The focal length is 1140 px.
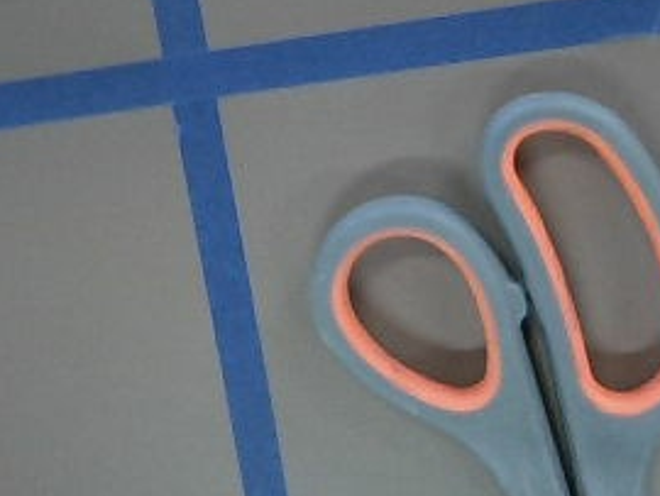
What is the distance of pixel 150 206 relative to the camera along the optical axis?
0.824 feet

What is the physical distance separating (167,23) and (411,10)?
0.052 m

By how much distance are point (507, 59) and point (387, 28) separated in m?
0.026

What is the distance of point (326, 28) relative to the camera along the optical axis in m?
0.238

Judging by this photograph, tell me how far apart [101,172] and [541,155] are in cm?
9.6

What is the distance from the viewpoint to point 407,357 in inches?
9.80

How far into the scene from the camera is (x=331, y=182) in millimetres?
245

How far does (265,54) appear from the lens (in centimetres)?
24.1

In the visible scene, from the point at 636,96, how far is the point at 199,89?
9.2 centimetres

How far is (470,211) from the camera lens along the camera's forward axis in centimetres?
24.2

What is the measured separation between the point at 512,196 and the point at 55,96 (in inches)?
3.98

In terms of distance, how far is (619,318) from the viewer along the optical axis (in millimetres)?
241

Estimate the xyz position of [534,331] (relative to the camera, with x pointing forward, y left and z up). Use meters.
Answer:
(0.245, -0.044, -0.018)

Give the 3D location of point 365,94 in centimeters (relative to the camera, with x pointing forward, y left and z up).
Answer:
(24.0, -0.8, 3.3)

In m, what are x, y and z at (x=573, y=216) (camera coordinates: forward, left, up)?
(0.238, -0.051, 0.007)

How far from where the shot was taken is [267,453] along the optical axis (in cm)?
25.9

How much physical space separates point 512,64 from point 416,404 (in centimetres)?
7.6

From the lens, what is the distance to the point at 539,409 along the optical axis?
24.2cm
